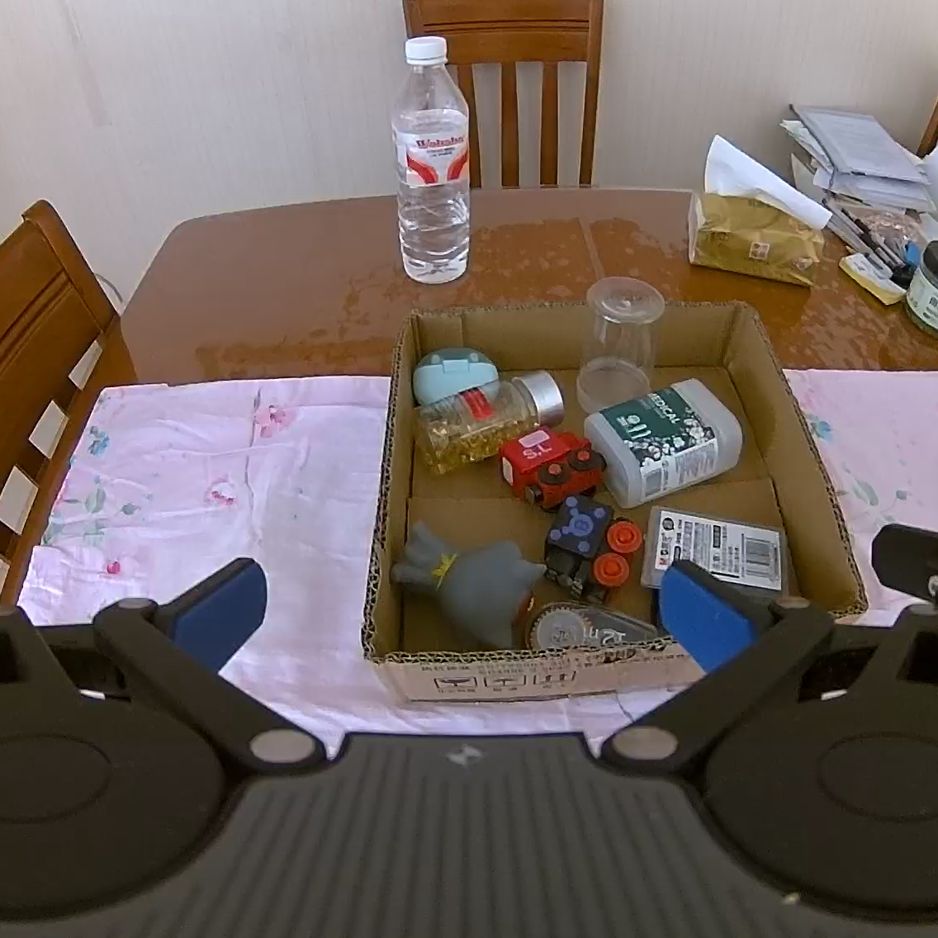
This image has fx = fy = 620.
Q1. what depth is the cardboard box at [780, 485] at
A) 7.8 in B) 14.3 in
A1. B) 14.3 in

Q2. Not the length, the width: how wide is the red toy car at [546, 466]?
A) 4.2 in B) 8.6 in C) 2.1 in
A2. C) 2.1 in

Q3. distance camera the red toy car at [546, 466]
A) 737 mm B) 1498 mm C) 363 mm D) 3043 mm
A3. C) 363 mm

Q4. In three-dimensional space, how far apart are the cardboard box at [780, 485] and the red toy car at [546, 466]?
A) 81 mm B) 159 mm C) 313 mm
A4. B) 159 mm

